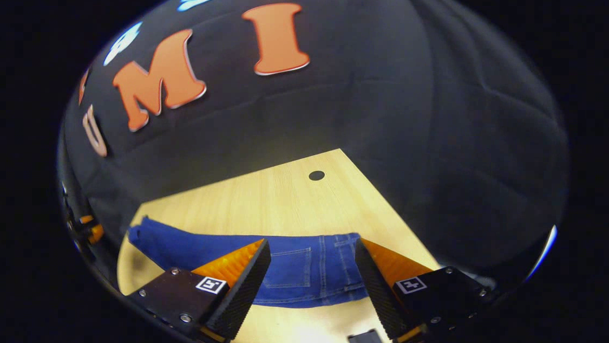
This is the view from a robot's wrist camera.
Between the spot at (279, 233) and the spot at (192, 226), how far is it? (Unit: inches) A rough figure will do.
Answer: Approximately 11 in
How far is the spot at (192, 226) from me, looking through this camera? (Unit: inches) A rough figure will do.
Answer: Approximately 17 in
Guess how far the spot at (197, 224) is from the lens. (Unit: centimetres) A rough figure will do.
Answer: Approximately 43 cm
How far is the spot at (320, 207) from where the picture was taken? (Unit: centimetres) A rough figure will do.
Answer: Approximately 40 cm
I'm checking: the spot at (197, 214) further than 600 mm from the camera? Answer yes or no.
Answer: No
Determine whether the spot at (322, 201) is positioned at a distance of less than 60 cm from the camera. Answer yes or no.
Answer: Yes
